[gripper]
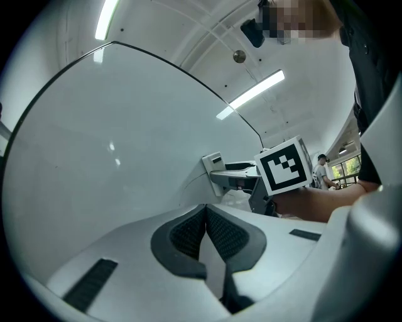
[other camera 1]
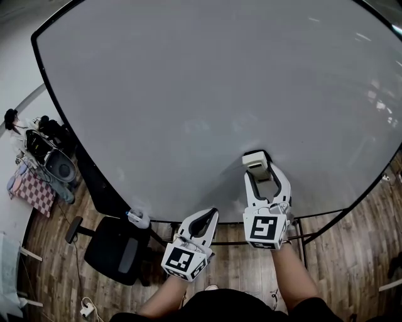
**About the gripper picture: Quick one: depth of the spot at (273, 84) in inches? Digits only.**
47.0

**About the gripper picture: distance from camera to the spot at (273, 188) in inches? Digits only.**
4.7

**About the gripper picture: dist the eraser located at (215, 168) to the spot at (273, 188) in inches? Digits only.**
5.6

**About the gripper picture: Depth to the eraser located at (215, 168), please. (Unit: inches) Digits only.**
9.5

